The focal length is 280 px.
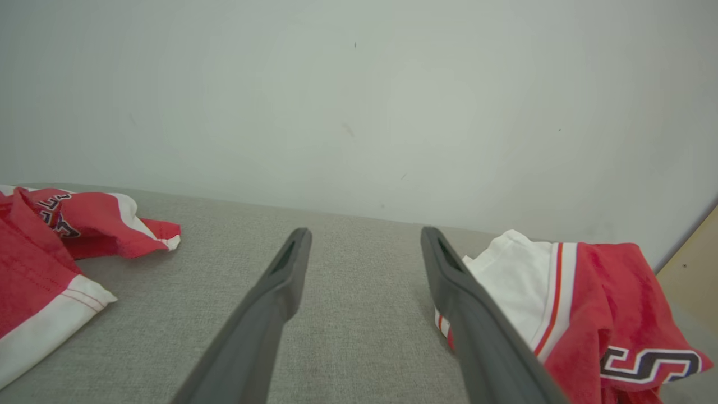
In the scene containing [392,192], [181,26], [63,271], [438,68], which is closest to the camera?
[63,271]

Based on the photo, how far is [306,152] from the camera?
0.609m

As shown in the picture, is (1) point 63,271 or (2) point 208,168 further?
(2) point 208,168

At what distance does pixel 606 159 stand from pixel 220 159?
101.6 cm

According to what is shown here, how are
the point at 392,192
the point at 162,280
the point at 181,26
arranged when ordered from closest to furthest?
the point at 162,280 < the point at 181,26 < the point at 392,192

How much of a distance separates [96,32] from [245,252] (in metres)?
0.519

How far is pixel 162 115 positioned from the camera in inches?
20.65

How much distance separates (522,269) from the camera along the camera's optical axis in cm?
22.8

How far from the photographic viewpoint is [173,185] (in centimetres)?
59.3

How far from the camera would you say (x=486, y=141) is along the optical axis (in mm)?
673

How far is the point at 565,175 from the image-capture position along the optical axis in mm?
764

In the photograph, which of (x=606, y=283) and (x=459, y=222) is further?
(x=459, y=222)

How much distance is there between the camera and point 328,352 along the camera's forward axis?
0.665 ft

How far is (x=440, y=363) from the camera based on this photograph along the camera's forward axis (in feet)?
0.713

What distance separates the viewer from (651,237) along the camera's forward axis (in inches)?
38.06

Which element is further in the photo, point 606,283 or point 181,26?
point 181,26

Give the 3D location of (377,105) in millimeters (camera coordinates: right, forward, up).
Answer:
(36, 590, 235)

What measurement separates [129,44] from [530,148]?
2.936 ft

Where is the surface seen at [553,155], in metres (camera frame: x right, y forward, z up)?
(0.516, 0.726, 0.158)

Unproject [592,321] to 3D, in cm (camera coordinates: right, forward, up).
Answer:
(14.9, 17.1, -6.9)

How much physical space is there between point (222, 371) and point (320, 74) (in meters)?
0.579

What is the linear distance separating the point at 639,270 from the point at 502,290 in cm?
9.9

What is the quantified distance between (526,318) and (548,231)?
2.640 ft
